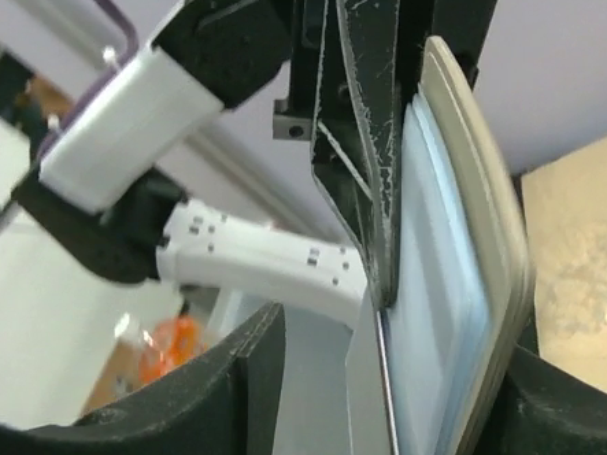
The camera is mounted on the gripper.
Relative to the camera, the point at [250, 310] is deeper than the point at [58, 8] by 11 inches.
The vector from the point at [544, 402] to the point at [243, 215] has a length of 31 inches.
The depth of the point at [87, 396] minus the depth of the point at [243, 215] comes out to 73 inches.
